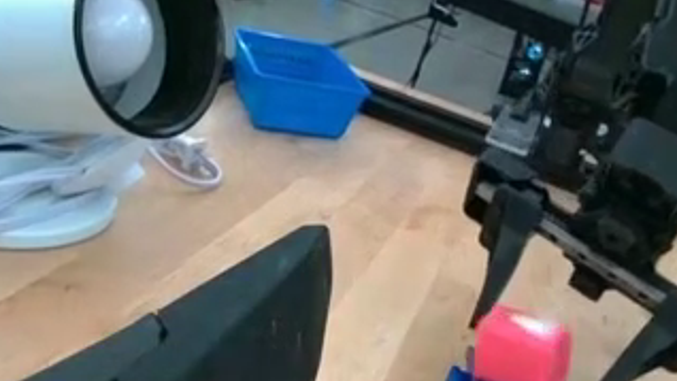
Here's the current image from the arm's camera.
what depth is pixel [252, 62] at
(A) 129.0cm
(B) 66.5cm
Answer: B
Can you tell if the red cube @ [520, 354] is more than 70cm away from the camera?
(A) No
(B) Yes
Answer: A
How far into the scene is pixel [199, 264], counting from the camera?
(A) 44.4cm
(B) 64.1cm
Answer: A
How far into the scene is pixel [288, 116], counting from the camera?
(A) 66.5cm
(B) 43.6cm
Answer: A
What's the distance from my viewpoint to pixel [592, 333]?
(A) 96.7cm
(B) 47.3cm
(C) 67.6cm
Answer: B
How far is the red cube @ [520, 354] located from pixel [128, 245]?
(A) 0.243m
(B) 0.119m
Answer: A
